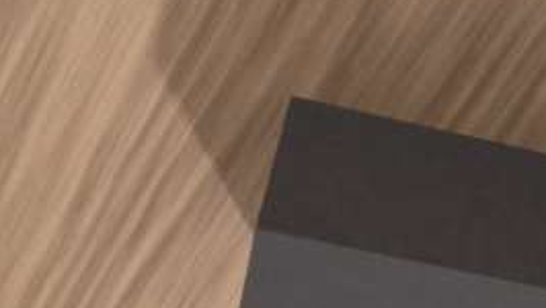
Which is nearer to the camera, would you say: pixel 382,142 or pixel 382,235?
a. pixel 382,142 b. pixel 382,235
b

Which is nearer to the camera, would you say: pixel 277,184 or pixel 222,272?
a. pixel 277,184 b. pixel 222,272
a

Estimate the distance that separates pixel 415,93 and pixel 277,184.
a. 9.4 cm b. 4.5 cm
b

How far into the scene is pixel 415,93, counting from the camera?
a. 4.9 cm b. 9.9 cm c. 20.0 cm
c

